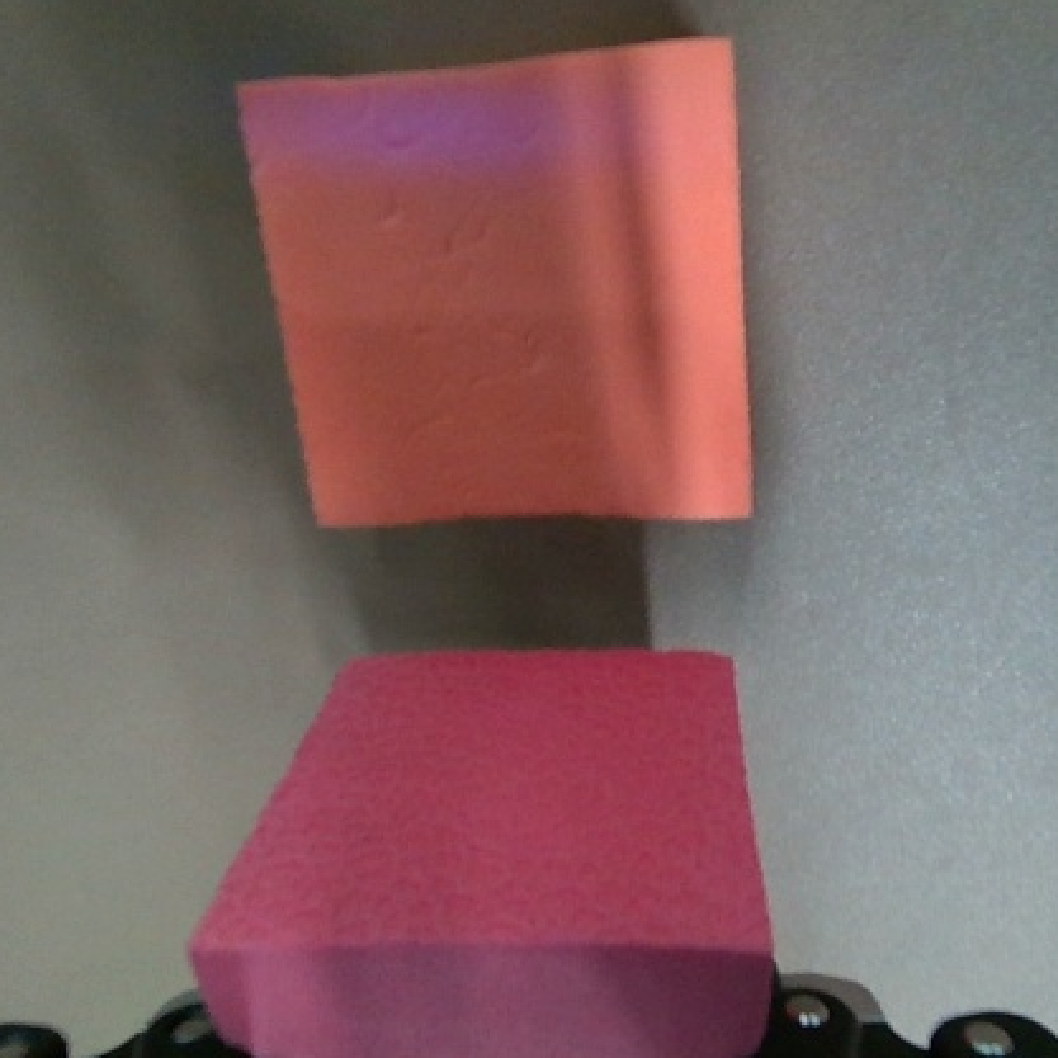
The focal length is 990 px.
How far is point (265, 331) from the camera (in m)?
0.192
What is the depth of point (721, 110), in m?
0.115
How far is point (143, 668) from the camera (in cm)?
22.3
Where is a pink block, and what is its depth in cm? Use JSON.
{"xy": [483, 942], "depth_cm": 10.3}
